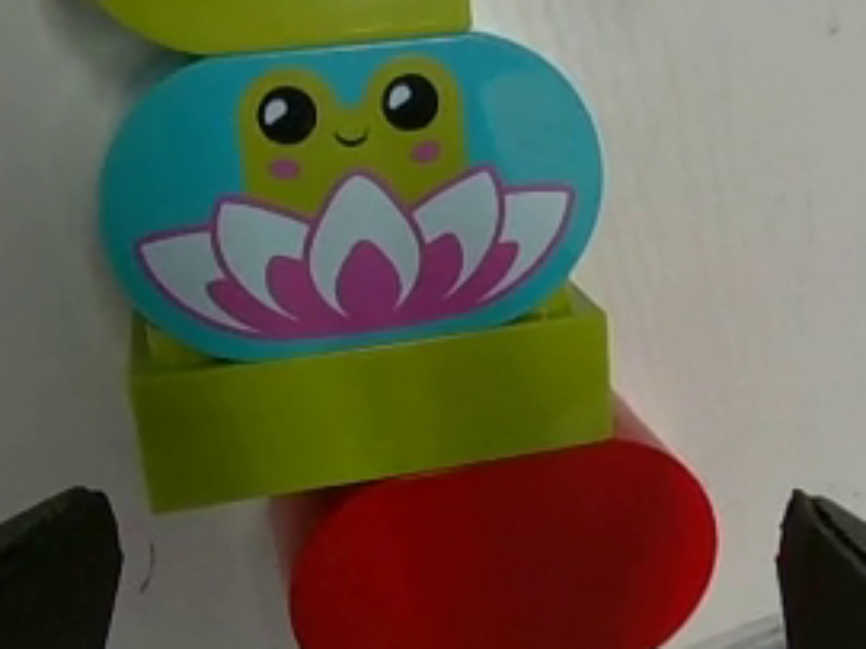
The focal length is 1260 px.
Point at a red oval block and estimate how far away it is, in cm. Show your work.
Location: (541, 567)
Endpoints: (296, 625), (710, 517)
Apparent size = sqrt((710 - 296)**2 + (625 - 517)**2) = 428 px
Real size ~ 6.2 cm
Depth = focal length * real size / apparent size = 1260 * 6.2 / 428 = 18.3 cm
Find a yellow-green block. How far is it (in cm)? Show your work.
Location: (337, 420)
Endpoints: (134, 417), (609, 385)
Apparent size = sqrt((609 - 134)**2 + (417 - 385)**2) = 476 px
Real size ~ 6.4 cm
Depth = focal length * real size / apparent size = 1260 * 6.4 / 476 = 16.9 cm
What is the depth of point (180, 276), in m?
0.154
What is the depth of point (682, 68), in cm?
19.5
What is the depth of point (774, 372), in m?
0.219
